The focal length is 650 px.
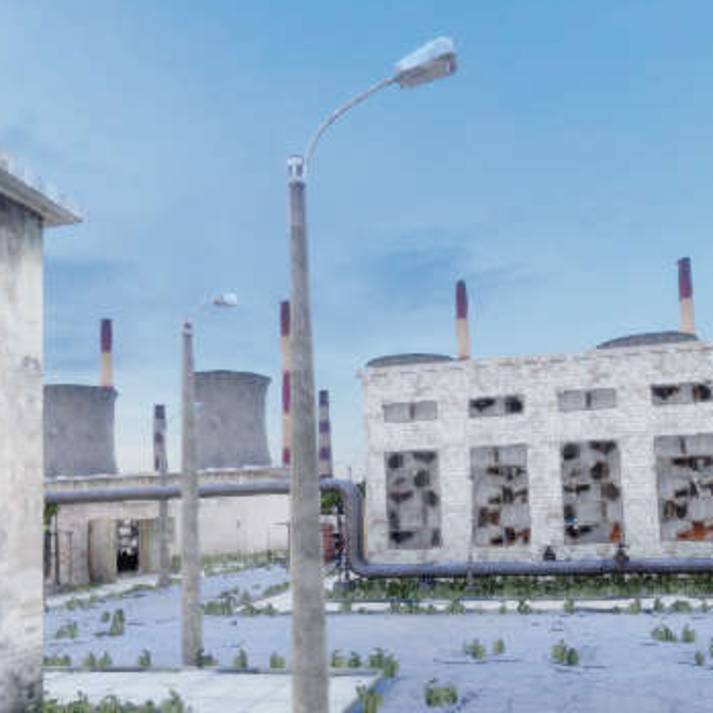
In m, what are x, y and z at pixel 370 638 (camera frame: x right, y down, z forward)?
(0.44, 8.45, 18.32)

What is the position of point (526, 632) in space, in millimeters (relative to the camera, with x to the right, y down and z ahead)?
(5051, 8244, 17948)

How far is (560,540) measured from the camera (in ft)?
100.0

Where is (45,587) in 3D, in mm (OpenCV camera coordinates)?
(-15667, 11990, 33259)

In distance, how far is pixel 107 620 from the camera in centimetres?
2408

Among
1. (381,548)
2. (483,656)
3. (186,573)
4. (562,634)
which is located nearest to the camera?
(483,656)

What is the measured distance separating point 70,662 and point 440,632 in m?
10.2

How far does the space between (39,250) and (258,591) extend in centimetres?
2265

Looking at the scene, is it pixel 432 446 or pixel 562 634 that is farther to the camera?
pixel 432 446

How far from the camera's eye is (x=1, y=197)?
13.5 meters

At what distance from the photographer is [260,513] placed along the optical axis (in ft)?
201

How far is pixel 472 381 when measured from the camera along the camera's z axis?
33.6m

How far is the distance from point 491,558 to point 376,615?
1074cm

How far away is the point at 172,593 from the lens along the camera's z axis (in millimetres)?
32933

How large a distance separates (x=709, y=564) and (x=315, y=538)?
22.4 metres

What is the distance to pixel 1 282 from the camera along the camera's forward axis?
13103mm

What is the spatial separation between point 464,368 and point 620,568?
12869 mm

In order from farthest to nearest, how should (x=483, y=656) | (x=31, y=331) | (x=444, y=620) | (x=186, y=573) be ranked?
(x=444, y=620) → (x=186, y=573) → (x=483, y=656) → (x=31, y=331)

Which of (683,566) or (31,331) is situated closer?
(31,331)

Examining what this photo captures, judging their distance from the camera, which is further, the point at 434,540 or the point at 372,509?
the point at 434,540

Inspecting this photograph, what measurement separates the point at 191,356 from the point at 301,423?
913 cm

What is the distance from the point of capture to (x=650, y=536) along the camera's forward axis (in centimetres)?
2933

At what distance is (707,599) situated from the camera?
2219 centimetres
